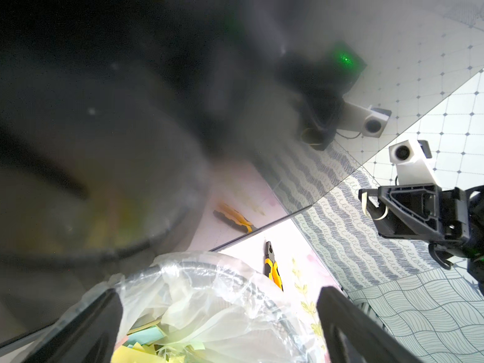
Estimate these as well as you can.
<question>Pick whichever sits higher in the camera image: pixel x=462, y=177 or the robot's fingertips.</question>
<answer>Pixel x=462, y=177.</answer>
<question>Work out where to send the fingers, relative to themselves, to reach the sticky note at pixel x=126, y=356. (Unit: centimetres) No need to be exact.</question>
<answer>Left by 11 centimeters, down by 19 centimeters, forward by 7 centimeters.</answer>
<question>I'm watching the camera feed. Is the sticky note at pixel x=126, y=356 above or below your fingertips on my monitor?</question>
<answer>Below.</answer>
